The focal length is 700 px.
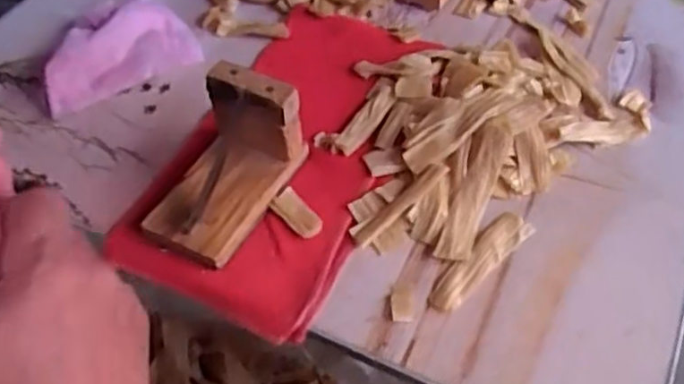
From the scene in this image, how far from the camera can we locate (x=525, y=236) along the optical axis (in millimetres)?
490

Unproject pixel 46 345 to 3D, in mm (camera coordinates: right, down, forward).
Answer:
(-107, 56, 287)

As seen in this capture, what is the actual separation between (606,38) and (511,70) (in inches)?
4.81

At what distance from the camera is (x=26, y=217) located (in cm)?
30.9

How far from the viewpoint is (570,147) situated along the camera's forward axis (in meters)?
0.524

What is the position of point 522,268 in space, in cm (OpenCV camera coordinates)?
(12.6, 5.3, 47.6)

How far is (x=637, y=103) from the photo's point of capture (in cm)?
55.6

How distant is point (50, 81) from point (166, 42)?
0.300 ft

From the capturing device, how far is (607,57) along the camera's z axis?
1.955 feet

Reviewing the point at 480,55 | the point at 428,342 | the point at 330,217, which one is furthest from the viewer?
the point at 480,55

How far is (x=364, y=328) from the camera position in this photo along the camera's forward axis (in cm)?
45.9

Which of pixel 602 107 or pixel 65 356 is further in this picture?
pixel 602 107

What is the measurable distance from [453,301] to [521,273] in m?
0.053

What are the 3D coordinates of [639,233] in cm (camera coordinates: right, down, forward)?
(21.6, 3.0, 48.7)

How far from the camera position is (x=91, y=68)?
1.897 feet

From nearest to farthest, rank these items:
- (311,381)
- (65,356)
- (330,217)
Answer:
(65,356) < (330,217) < (311,381)

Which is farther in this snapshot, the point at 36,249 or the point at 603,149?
the point at 603,149

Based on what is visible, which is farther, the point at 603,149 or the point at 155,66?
the point at 155,66

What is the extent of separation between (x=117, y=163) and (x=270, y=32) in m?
0.166

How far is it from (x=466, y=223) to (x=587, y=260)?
0.290ft

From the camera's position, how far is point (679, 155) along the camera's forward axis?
0.524 meters

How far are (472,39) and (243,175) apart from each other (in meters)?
0.256

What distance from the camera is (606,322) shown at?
17.60 inches
